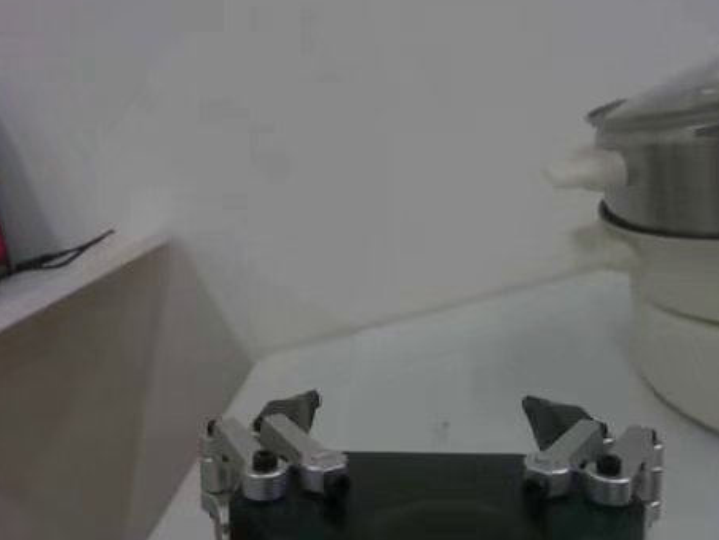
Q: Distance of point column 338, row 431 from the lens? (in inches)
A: Approximately 18.9 in
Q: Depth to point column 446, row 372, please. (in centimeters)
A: Approximately 52.5 cm
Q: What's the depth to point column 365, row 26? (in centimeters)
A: Approximately 59.9 cm
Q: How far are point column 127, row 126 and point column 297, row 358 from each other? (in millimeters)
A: Approximately 354 mm
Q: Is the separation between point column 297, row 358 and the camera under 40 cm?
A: No
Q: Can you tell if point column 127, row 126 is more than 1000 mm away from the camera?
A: No
